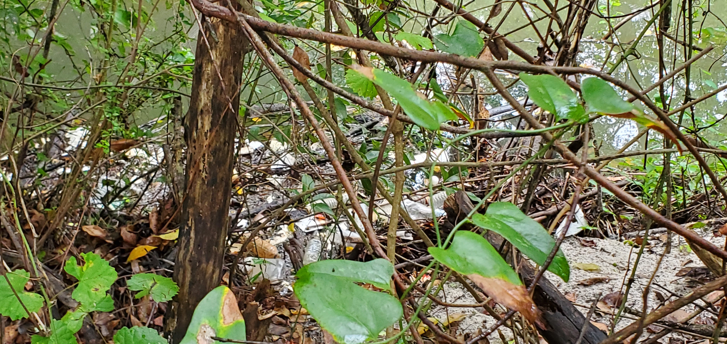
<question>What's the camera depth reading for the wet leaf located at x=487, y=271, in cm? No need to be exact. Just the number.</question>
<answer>41</answer>
